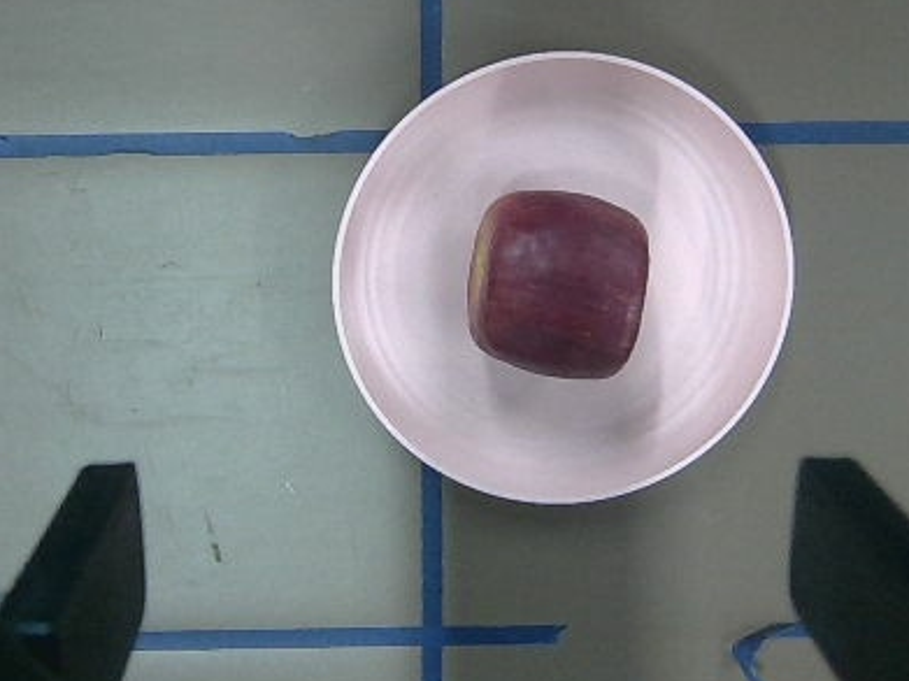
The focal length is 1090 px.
Please work out how wide the plate seen at <591, 124> is. Measure in m. A rough figure will do. Around 0.20 m.
Which lies at the greater depth: the plate seen at <591, 124> or the apple seen at <561, 259>? The plate.
